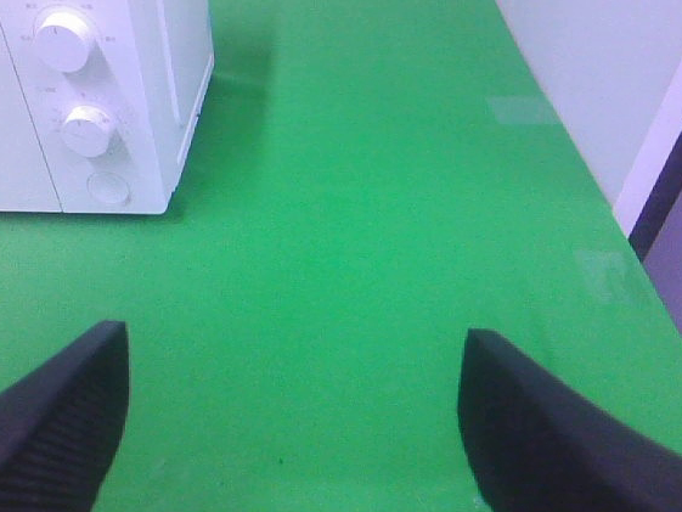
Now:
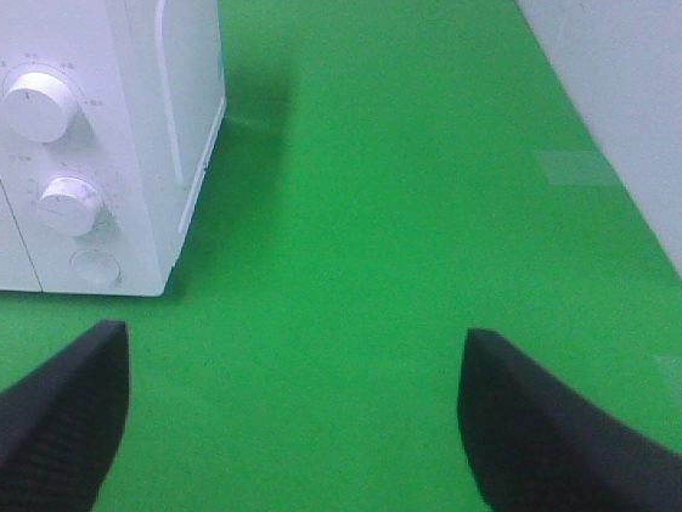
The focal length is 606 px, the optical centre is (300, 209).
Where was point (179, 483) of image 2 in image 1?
[186, 349]
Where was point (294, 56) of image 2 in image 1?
[275, 20]
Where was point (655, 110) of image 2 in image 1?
[586, 54]
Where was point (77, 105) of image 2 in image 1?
[94, 41]
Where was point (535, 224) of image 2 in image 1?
[484, 155]
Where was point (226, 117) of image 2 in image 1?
[214, 73]
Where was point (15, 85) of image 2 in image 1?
[44, 23]
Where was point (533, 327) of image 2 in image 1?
[477, 233]
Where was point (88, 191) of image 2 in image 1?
[103, 117]
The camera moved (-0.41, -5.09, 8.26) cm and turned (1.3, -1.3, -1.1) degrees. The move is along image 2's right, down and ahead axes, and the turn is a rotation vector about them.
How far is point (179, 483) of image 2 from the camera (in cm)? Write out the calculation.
In image 1: (186, 349)
Lens distortion: small
Corrected for the turn = (186, 349) rotated by (-1.3, 1.3, 1.1) degrees = (197, 361)
Disparity in y = 361 - 483 = -122 px
Pixels from centre = 361 - 209 = 152 px
Depth = (focal length * move down - pixels from centre * move ahead) / disparity = (606 * (-5.09) - 152 * 8.26) / (-122) = (-3084.54 - 1255.52) / (-122) = -4340.06 / (-122) = 35.6 cm
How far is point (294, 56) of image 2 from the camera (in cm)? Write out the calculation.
In image 1: (275, 20)
Lens distortion: small
Corrected for the turn = (275, 20) rotated by (-1.3, 1.3, 1.1) degrees = (292, 35)
Disparity in y = 35 - 56 = -21 px
Pixels from centre = 35 - 209 = -174 px
Depth = (focal length * move down - pixels from centre * move ahead) / disparity = (606 * (-5.09) - (-174) * 8.26) / (-21) = (-3084.54 - (-1437.24)) / (-21) = -1647.3 / (-21) = 78.4 cm
